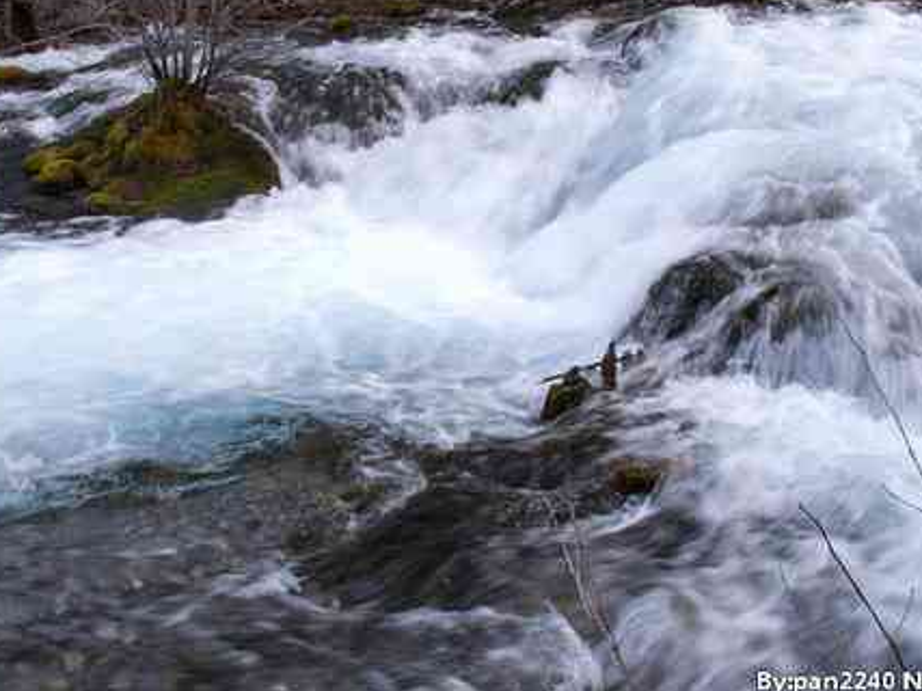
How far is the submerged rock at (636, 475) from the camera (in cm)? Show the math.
Opposite edges: (609, 477), (663, 477)
True size ≈ 22.9 cm
Size in the image = 663 - 609 = 54 px
Focal length ≈ 1200 px
Depth = focal length × true size / size in the image = 1200 × 22.9 / 54 = 508.9 cm
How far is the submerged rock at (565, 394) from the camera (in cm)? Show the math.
Opposite edges: (539, 415), (592, 387)
True size ≈ 29.9 cm
Size in the image = √((592 - 539)² + (415 - 387)²) = 60 px
Depth = focal length × true size / size in the image = 1200 × 29.9 / 60 = 598.0 cm
